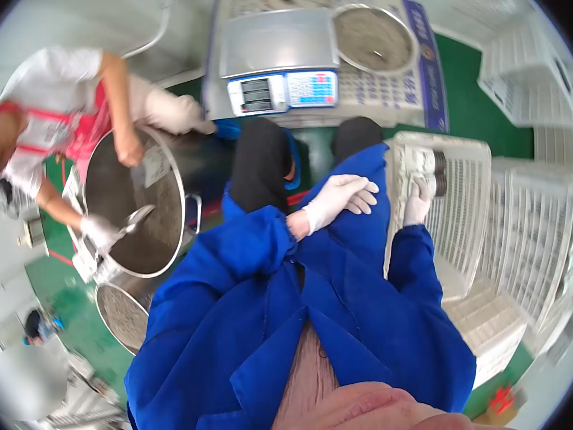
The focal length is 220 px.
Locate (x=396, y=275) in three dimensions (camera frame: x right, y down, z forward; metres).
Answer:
(0.266, 0.145, 0.471)

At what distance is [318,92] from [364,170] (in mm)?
249

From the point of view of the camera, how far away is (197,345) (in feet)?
0.650

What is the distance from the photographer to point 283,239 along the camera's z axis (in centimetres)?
37.4

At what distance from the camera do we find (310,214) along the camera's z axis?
38.8 cm

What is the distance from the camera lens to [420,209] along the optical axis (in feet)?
1.542

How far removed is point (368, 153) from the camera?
1.438ft

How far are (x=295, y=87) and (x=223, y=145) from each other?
41.4 centimetres

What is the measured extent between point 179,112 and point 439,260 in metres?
1.290

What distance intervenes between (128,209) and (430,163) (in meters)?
1.376

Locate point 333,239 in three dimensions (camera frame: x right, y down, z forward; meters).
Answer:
(0.093, 0.047, 0.426)

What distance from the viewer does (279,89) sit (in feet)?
1.660

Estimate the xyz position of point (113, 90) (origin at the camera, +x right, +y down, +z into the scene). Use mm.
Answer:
(-452, -336, 375)

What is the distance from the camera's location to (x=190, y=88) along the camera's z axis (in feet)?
2.548

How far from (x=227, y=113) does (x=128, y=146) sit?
0.299m

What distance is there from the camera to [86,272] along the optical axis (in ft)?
2.354

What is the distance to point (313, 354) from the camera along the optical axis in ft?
0.711

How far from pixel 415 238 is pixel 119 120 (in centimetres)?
81.0
